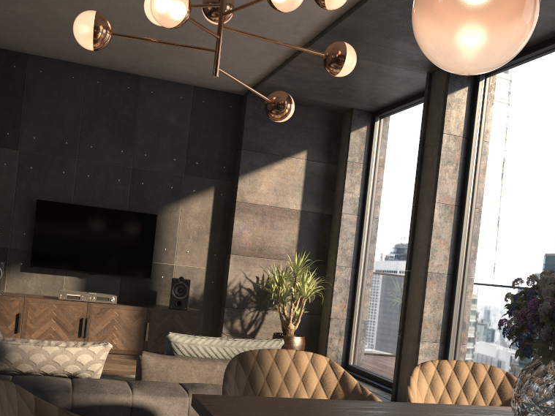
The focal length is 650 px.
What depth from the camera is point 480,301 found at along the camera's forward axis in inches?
208

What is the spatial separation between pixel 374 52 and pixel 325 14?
2.40 feet

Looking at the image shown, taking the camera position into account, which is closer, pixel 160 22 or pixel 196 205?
pixel 160 22

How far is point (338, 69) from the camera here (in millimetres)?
3724

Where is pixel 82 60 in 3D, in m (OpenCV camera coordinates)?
(-2.04, -1.54, 6.95)

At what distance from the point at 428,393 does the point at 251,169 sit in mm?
5436

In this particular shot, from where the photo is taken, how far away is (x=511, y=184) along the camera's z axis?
5.16 m

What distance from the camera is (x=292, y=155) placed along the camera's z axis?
25.0 ft

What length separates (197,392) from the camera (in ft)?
7.92

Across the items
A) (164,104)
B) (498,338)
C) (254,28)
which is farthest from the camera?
(164,104)

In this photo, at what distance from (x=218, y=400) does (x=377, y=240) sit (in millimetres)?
5800

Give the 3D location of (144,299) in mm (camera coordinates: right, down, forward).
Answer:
(-1490, 1021, 7142)

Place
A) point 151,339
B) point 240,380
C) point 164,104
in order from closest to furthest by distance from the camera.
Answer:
point 240,380
point 151,339
point 164,104

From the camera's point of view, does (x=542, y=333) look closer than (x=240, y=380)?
Yes

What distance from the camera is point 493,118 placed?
18.1ft

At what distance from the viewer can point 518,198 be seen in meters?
5.05

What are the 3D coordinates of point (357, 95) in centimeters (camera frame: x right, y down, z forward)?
(84, -118, 700)

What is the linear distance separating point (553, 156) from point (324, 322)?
3.53 meters

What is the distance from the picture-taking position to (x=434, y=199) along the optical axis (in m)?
5.62

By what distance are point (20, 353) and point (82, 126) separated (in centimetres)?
503

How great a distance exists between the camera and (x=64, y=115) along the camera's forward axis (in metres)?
6.99

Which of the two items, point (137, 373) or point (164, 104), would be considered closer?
point (137, 373)

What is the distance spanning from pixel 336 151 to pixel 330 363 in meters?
5.86
